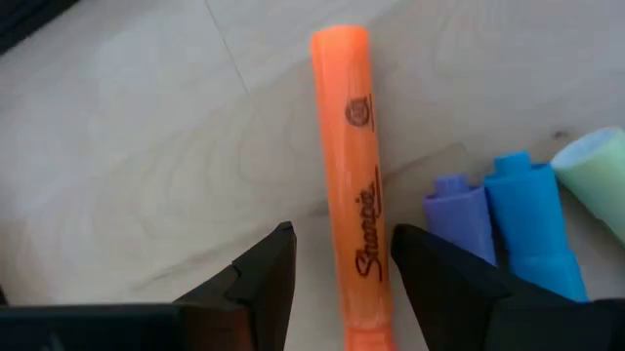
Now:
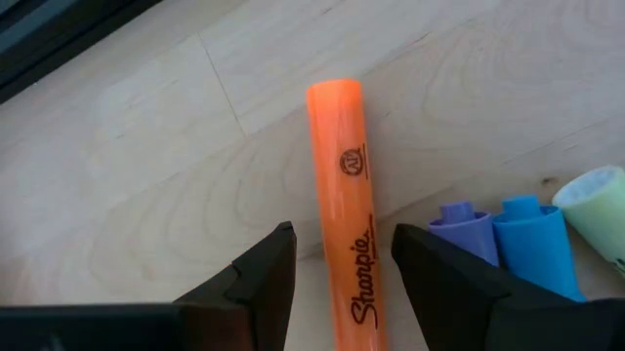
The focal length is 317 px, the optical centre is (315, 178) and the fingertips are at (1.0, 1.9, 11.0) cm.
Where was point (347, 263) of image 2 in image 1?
[352, 217]
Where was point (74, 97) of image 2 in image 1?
[70, 52]
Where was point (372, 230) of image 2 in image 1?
[378, 184]
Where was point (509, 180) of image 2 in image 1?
[518, 135]
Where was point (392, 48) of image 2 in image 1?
out of view
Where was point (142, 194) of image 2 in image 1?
[141, 155]
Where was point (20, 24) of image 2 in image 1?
out of view
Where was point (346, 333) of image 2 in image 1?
[350, 287]
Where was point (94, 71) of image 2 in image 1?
[89, 24]
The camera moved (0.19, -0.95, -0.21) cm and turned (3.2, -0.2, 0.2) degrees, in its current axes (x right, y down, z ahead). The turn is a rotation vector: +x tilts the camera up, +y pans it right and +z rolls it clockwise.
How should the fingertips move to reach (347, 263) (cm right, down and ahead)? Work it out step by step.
Same point in image 1: (352, 217)
Lens distortion: small
Without the rotation = (352, 217) rotated by (-3.2, 0.2, -0.2) degrees = (354, 235)
Parallax in y = 235 - 263 = -28 px
Pixels from centre = 235 - 178 = 57 px
Depth = (focal length · move down - pixels from centre · move ahead) / parallax = (317 · (-0.95) - 57 · (-0.21)) / (-28) = (-301.15 - (-11.97)) / (-28) = -289.18 / (-28) = 10.3 cm
Right of the camera = (x - centre x) · depth / focal length = (347 - 315) · 10.3 / 317 = 1.0 cm
Down from the camera = (y - centre y) · depth / focal length = (263 - 178) · 10.3 / 317 = 2.8 cm
Offset = (right, down, depth) - fingertips = (1.0, 2.8, 10.3) - (1.0, 1.9, 11.0) = (0.0, 0.9, -0.7) cm
Is that point where the fingertips would close? yes
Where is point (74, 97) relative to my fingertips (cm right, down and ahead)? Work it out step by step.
Same point in image 1: (70, 52)
Lens distortion: small
Without the rotation = (70, 52) rotated by (-3.2, 0.2, -0.2) degrees = (76, 73)
Parallax in y = 73 - 97 = -24 px
Pixels from centre = 73 - 178 = -105 px
Depth = (focal length · move down - pixels from centre · move ahead) / parallax = (317 · (-0.95) - (-105) · (-0.21)) / (-24) = (-301.15 - 22.05) / (-24) = -323.2 / (-24) = 13.5 cm
Right of the camera = (x - centre x) · depth / focal length = (74 - 315) · 13.5 / 317 = -10.3 cm
Down from the camera = (y - centre y) · depth / focal length = (97 - 178) · 13.5 / 317 = -3.4 cm
Offset = (right, down, depth) - fingertips = (-10.3, -3.4, 13.5) - (1.0, 1.9, 11.0) = (-11.3, -5.3, 2.5) cm
Is that point where the fingertips would close? no
